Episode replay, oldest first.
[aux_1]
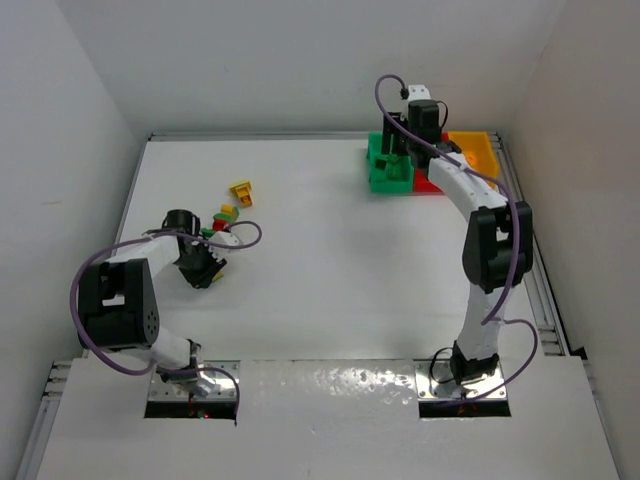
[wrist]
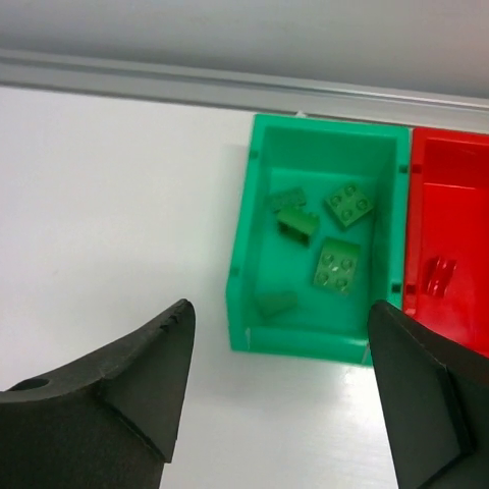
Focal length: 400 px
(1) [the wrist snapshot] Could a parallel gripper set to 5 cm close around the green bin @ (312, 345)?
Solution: Nope.
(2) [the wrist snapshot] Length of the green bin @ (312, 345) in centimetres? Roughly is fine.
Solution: 18
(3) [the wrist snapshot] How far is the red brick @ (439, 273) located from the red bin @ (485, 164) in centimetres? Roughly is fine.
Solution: 10
